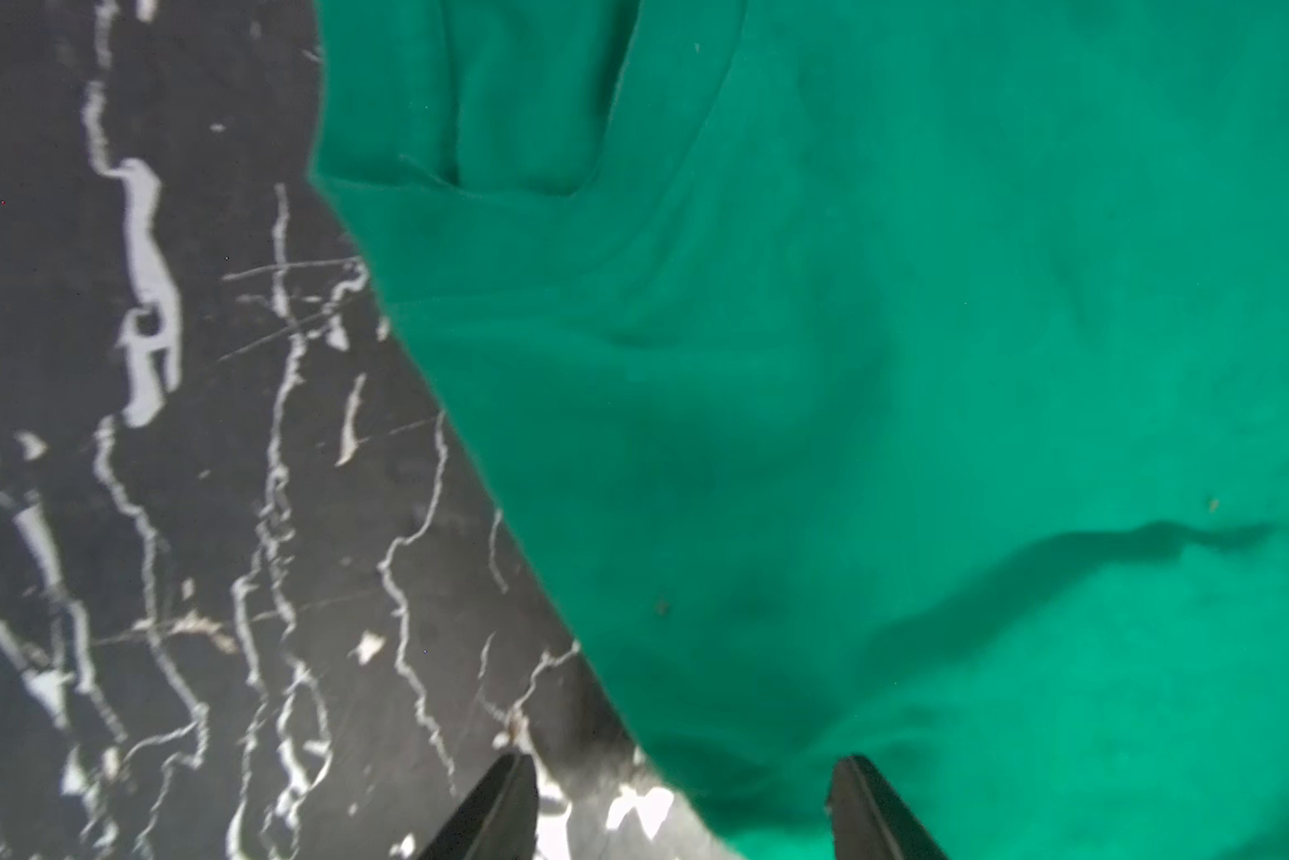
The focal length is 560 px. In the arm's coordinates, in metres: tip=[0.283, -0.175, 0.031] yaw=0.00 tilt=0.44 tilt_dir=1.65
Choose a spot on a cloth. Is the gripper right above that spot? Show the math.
Cloth: pixel (950, 326)
Going straight down, the gripper lands at: (691, 728)
Error right in the image ≈ 0.050 m
Error up in the image ≈ 0.076 m
Image right, in the arm's axes = (cos(yaw), sin(yaw)) = (cos(0.00), sin(0.00)) = (1.000, 0.000)
Image up, in the arm's axes = (-sin(yaw), cos(yaw)) = (0.000, 1.000)
Move = error right × image right + error up × image up = 0.050 × (1.000, 0.000) + 0.076 × (0.000, 1.000) = (0.050, 0.076) m
Target = tip + move = (0.283, -0.175) + (0.050, 0.076) = (0.333, -0.099) m
Length of the move = √(0.050² + 0.076²) = 0.091 m
Lined up (within 0.02 m)? 0.091 ≥ 0.02, so no
